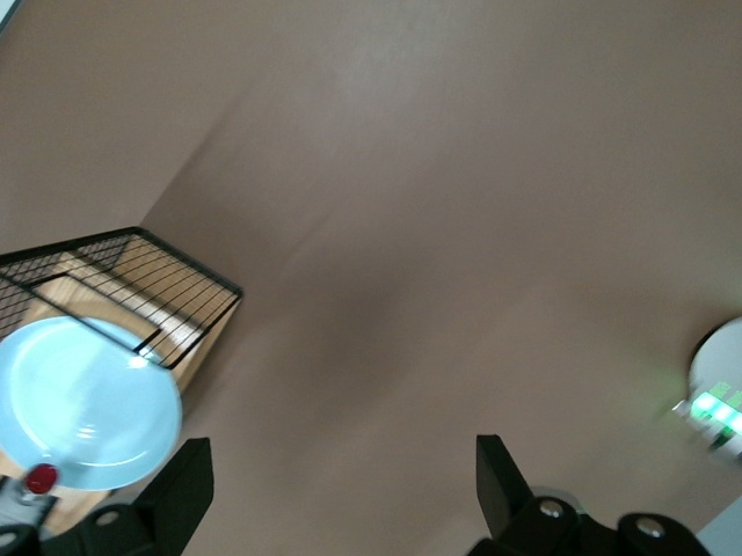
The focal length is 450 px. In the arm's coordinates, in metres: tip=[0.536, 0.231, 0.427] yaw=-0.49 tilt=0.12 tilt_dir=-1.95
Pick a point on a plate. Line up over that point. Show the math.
Plate: pixel (91, 408)
Spot straight below the gripper: (357, 248)
Error right in the picture ≈ -0.270 m
Error up in the picture ≈ -0.131 m
Picture right, in the arm's axes = (cos(yaw), sin(yaw)) = (cos(-0.49), sin(-0.49)) = (0.882, -0.471)
Picture up, in the arm's axes = (-sin(yaw), cos(yaw)) = (0.471, 0.882)
Move = error right * picture right + error up * picture up = -0.270 * (0.882, -0.471) + (-0.131) * (0.471, 0.882) = (-0.300, 0.012) m
Target = tip + move = (0.536, 0.231) + (-0.300, 0.012) = (0.236, 0.243) m
Length of the move = sqrt((-0.300)^2 + 0.012^2) = 0.300 m
Lined up before the move (within 0.02 m)? 0.300 >= 0.02, so no
